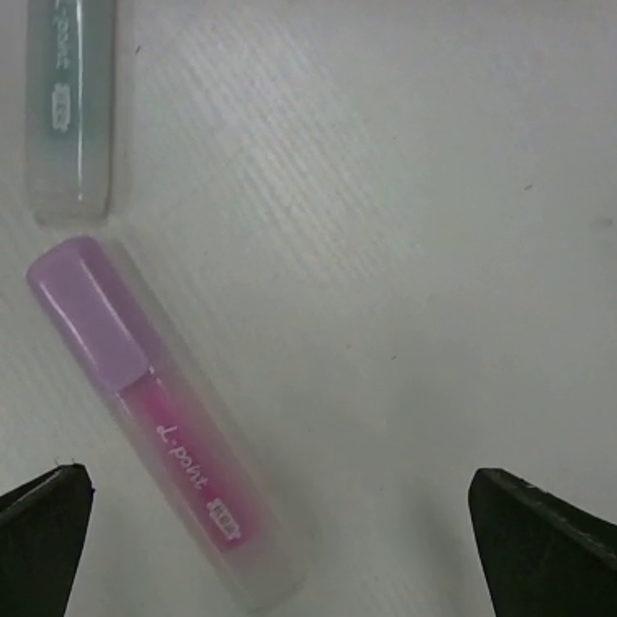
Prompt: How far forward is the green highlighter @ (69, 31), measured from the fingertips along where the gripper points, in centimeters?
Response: 12.7 centimeters

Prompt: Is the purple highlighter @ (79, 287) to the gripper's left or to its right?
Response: left

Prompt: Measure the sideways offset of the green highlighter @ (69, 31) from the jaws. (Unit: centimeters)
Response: 6.4 centimeters to the left

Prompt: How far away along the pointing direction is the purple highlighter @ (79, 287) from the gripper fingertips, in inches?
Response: 2.7 inches

